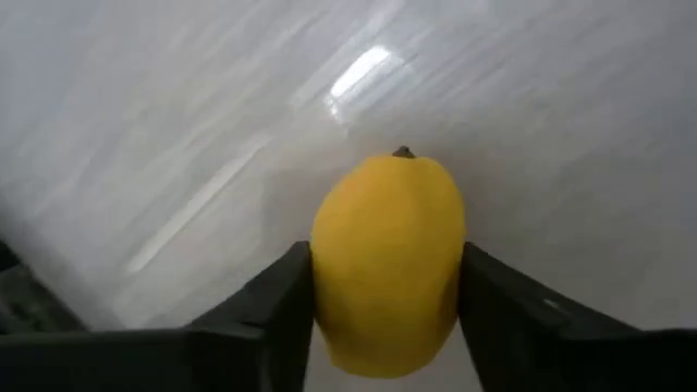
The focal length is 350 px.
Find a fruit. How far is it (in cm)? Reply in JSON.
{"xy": [327, 272], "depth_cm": 9.0}
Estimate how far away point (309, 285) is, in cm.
8.8
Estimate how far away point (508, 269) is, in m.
0.085
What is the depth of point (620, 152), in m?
0.126
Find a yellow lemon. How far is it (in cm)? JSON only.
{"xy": [387, 260], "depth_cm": 8.7}
